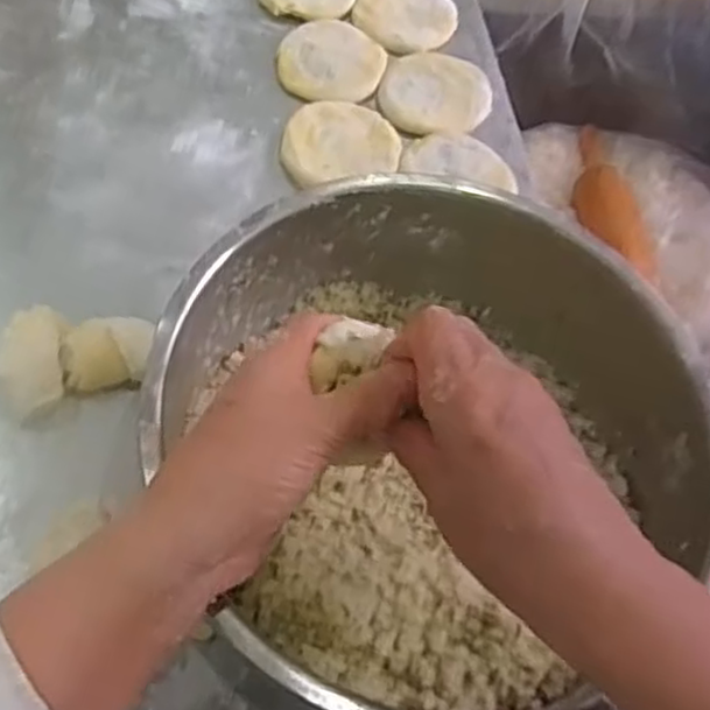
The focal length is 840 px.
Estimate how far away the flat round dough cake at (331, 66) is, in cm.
68.2
